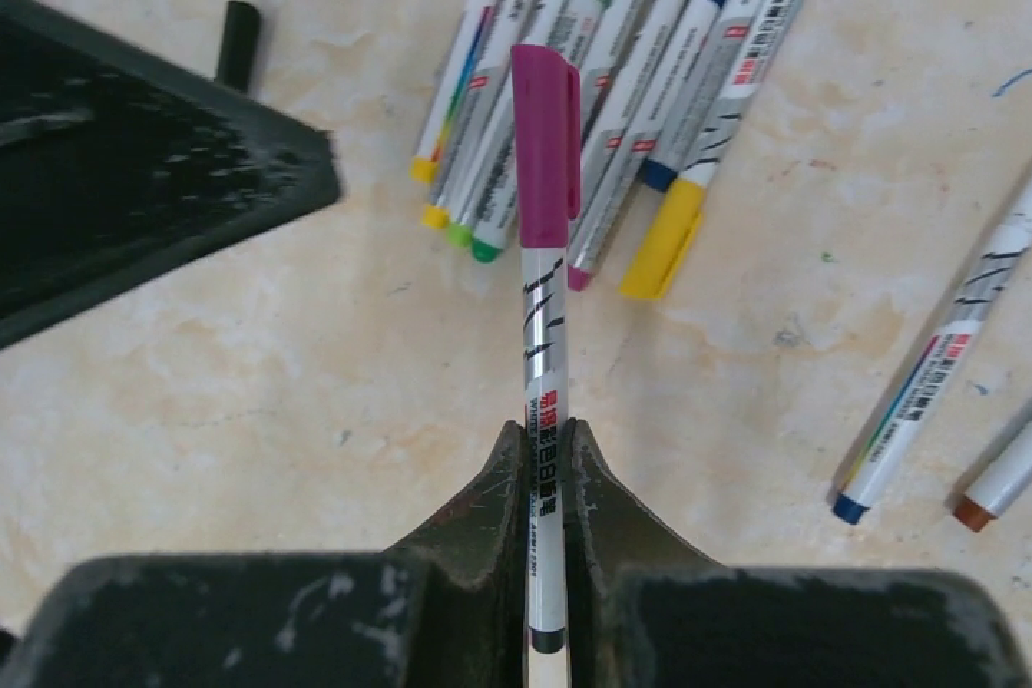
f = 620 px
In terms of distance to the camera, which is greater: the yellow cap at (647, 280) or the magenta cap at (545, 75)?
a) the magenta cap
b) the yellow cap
b
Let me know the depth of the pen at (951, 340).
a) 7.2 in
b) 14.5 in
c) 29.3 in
a
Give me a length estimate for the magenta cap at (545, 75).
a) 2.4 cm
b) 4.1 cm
b
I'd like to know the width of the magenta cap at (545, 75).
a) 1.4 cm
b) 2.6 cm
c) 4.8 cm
a
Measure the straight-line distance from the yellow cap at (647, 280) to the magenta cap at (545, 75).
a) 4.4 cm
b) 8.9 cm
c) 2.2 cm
b
